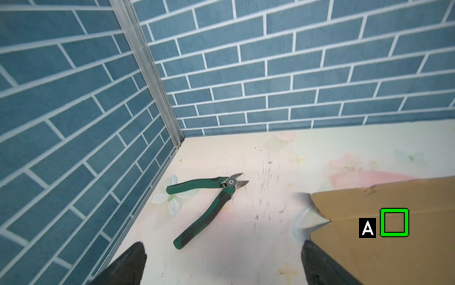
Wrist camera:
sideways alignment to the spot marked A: right by 10.0 inches
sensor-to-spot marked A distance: 9.1 inches
